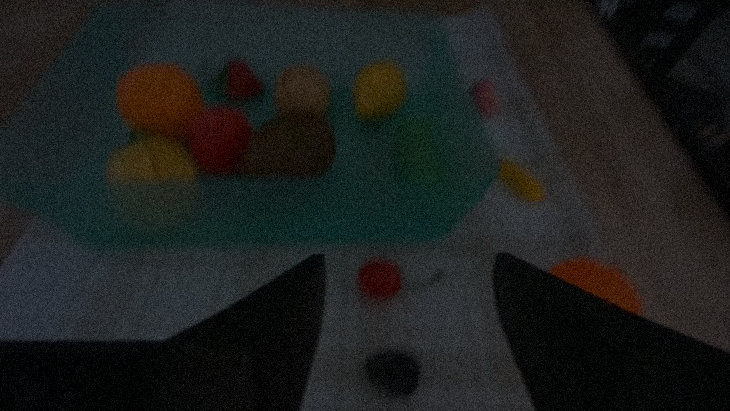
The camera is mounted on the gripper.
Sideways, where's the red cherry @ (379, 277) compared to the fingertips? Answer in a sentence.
Taken left-right from the claw, the red cherry @ (379, 277) is located 0.4 centimetres to the left.

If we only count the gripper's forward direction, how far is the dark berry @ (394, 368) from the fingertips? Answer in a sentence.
The remaining forward travel before the fingers are even with the dark berry @ (394, 368) is 4.8 centimetres.

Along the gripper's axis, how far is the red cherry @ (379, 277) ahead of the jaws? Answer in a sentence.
The red cherry @ (379, 277) lies ahead of the gripper tips, along the gripper axis, by 8.6 centimetres.

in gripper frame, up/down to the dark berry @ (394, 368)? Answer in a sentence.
In the end effector frame, the vertical misalignment between the approach axis and the dark berry @ (394, 368) is 8.0 centimetres down.

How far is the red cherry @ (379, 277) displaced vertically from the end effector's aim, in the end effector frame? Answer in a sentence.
In the tool frame, the up-or-down offset from the tool line to the red cherry @ (379, 277) is 5.2 centimetres down.

